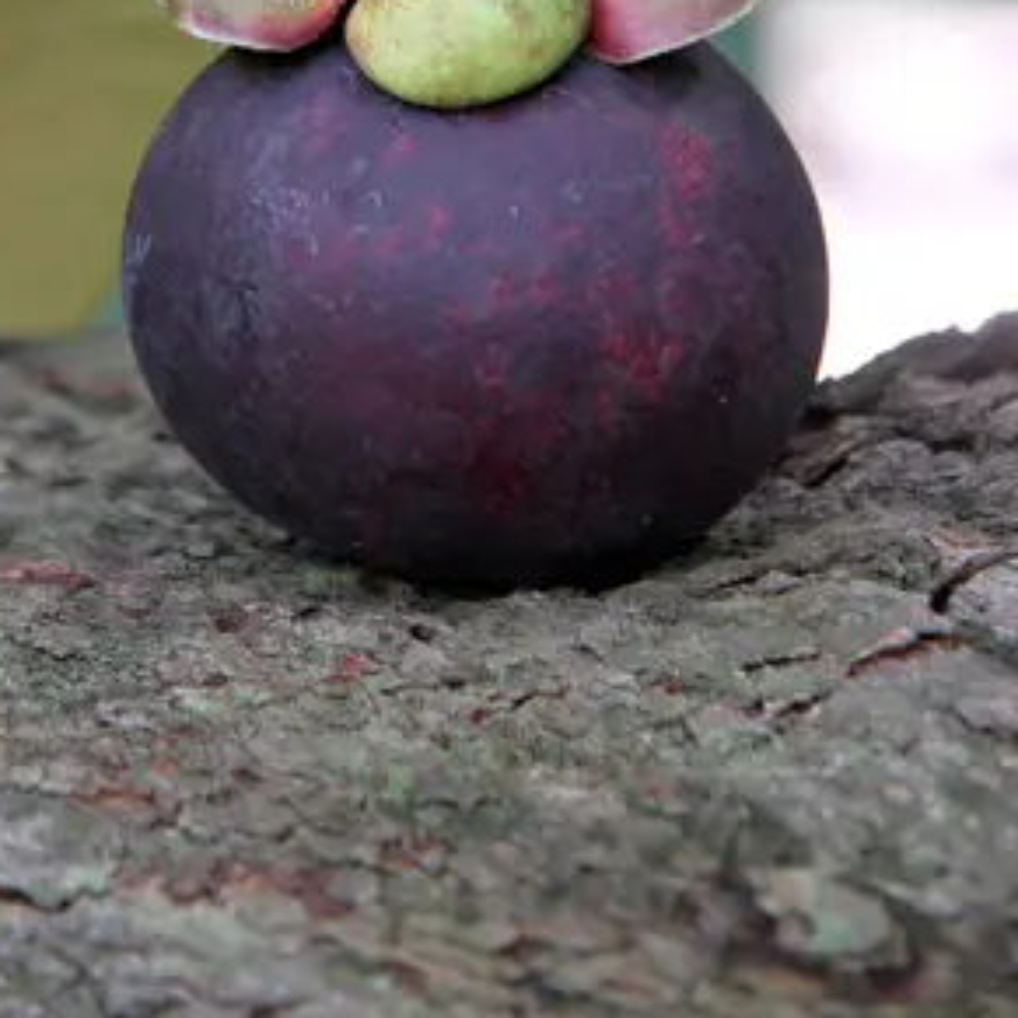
Please tell me the depth of the spot at pixel (x=620, y=393) as seen from the camera. Measure in centimetres.
Answer:
34.0 cm.
Calculate the distance from the mangosteen fruit near (x=481, y=306) to the spot at pixel (x=15, y=578). Measure in centimetres.
Answer:
5.8 cm.
From where this photo was taken, how far away is the mangosteen fruit? Measure in centimetres.
Answer:
33.9 cm.
Depth of the spot at pixel (x=491, y=568) from the viewer? Measure in centimetres.
Answer:
35.2 cm.
For this image, determine the depth of the spot at pixel (x=15, y=578). Measure in centimetres.
Answer:
36.7 cm.
quick q: the spot at pixel (x=564, y=302) under 20 cm from the cam? Reply YES or NO.
Answer:
NO.
